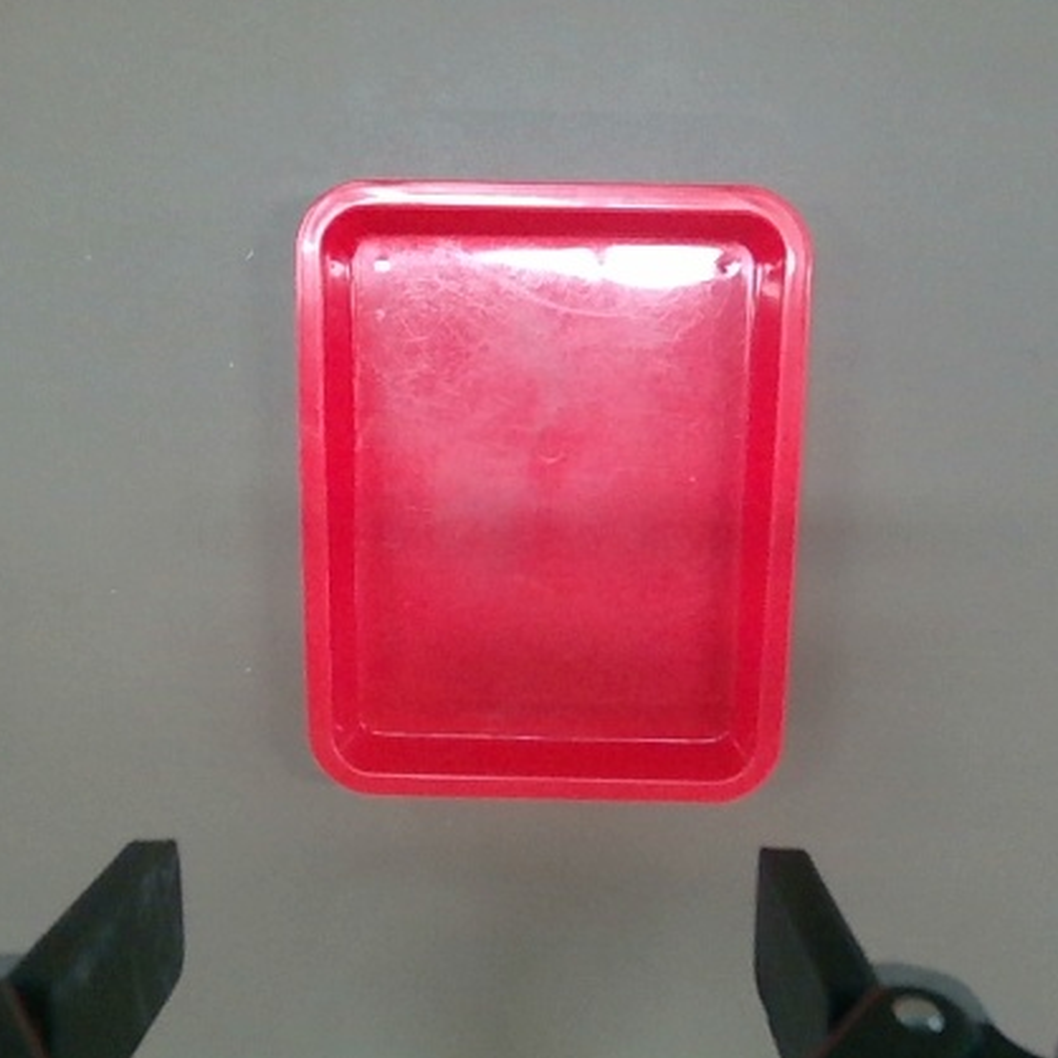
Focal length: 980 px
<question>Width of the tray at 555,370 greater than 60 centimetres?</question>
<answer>No</answer>
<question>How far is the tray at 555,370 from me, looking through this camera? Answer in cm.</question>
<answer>Close to 53 centimetres.</answer>
